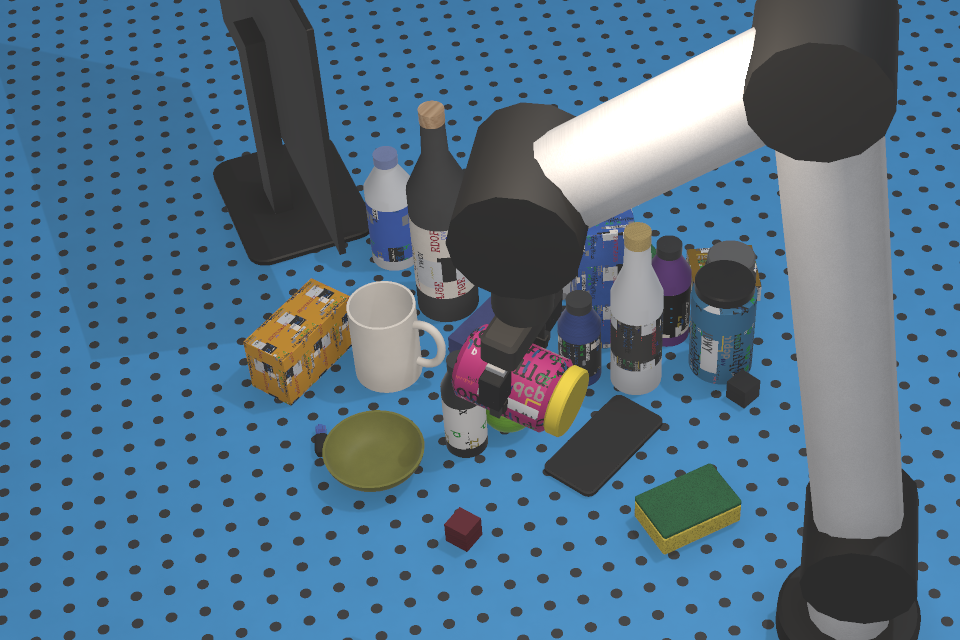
Query: Quick sanity check: the surface at (149, 237) more than 300 centimetres out from the camera?
Result: no
Query: Quick sanity check: the surface at (478, 436) more than 90 centimetres out from the camera?
Result: yes
Query: Quick sanity check: the bottle at (636, 317) more than 80 centimetres out from the camera?
Result: yes
Query: Quick sanity check: the jar at (722, 321) more than 400 centimetres out from the camera?
Result: no
Query: Quick sanity check: the surface at (627, 456) more than 360 centimetres out from the camera?
Result: no
